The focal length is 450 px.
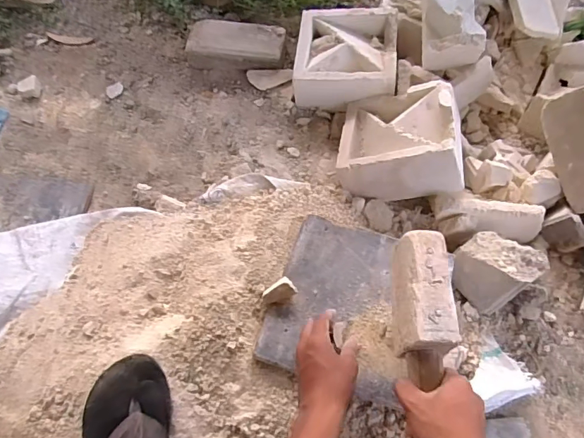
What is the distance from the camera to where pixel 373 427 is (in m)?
0.614

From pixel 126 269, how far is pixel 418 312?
0.449 metres

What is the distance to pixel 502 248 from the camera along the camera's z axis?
0.698 metres

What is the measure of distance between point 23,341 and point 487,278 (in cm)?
70.7

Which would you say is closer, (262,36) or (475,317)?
(475,317)

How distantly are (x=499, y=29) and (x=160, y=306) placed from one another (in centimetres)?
95.2

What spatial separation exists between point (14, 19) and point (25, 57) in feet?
0.510

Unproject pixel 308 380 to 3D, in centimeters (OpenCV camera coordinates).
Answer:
(1.9, 18.3, 51.1)

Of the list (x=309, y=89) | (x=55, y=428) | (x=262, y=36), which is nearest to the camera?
(x=55, y=428)

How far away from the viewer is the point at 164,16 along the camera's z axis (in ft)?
3.553

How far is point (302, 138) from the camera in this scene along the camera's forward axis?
2.965 ft

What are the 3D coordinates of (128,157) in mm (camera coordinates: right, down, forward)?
(-324, -122, 875)

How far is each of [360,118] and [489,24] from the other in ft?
1.464

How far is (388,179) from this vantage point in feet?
2.539

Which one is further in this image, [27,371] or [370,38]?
[370,38]

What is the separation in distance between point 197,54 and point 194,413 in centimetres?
71.9

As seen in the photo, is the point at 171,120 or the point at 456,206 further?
the point at 171,120

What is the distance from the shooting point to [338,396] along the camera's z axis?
0.491 metres

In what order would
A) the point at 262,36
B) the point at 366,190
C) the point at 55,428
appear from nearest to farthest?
the point at 55,428
the point at 366,190
the point at 262,36

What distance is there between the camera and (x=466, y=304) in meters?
0.721

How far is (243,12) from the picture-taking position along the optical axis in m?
1.083

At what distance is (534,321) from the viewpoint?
72.6cm

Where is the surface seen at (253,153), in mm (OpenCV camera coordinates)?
(-75, -130, 868)
